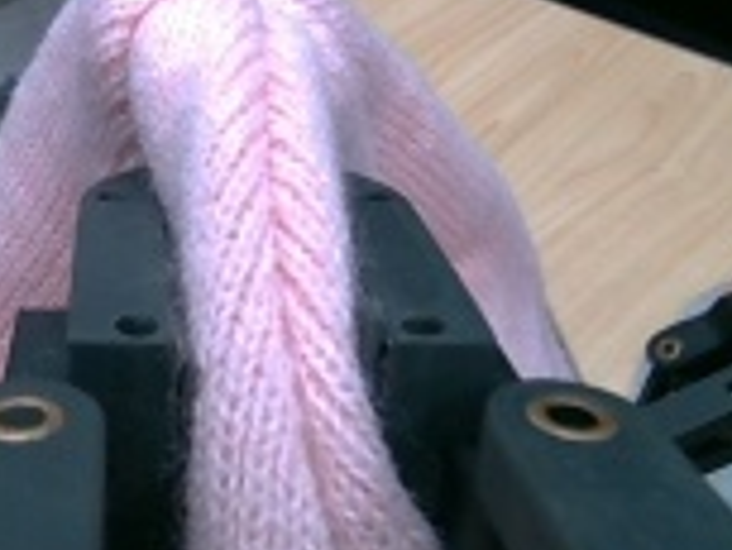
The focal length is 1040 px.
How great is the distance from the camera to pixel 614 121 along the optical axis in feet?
2.15

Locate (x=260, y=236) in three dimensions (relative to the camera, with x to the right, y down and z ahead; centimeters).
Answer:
(-0.9, -0.3, 8.6)

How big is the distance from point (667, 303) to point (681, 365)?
0.31 metres

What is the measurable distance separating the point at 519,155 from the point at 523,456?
0.57 metres

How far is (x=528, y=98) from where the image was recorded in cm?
67.0

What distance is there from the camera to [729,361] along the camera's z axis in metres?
0.25

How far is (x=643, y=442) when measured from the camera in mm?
75

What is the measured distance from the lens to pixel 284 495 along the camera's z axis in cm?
7.9

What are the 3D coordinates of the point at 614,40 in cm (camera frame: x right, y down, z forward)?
(15.6, -15.4, 71.6)

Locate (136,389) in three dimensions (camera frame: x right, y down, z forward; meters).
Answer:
(-0.018, 0.009, 0.079)

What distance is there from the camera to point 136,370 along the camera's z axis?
0.257ft

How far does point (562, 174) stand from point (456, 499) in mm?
551

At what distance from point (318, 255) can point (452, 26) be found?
0.66m

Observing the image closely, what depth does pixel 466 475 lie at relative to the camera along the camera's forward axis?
8.3 centimetres

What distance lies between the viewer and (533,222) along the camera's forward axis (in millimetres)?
590

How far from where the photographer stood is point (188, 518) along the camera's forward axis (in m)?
0.08
